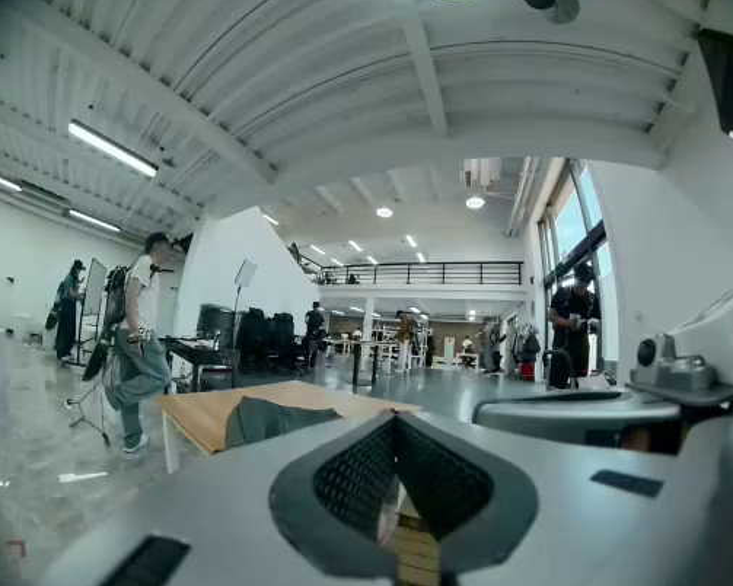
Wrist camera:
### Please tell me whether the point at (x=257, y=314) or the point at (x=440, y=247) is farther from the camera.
the point at (x=440, y=247)

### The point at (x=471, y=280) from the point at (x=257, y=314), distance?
19.7 ft

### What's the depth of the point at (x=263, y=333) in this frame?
13.4 ft

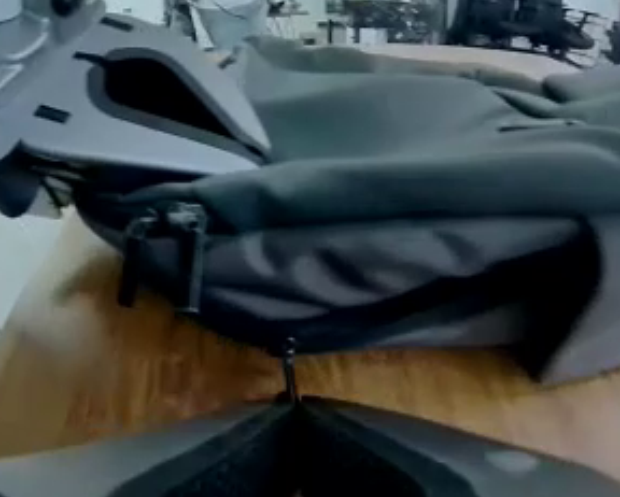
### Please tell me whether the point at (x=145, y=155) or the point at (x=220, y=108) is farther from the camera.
the point at (x=220, y=108)

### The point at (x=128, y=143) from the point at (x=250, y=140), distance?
0.2 ft

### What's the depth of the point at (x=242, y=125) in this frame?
0.5 ft

